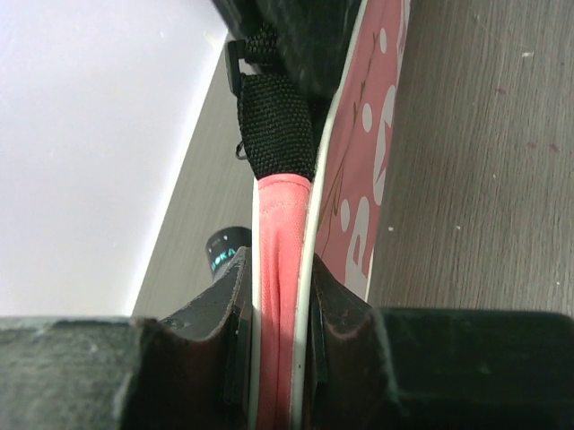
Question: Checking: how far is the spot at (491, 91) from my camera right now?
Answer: 12.0 inches.

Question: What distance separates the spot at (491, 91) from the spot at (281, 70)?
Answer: 11.2 inches.

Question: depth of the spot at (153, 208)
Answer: 28.2 inches.

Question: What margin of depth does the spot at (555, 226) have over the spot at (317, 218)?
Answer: 5.8 inches.

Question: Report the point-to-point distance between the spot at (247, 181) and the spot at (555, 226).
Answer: 15.3 inches.

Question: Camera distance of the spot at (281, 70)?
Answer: 3.8 inches.

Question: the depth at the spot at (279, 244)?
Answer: 3.6 inches.

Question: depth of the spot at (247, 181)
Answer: 21.0 inches.

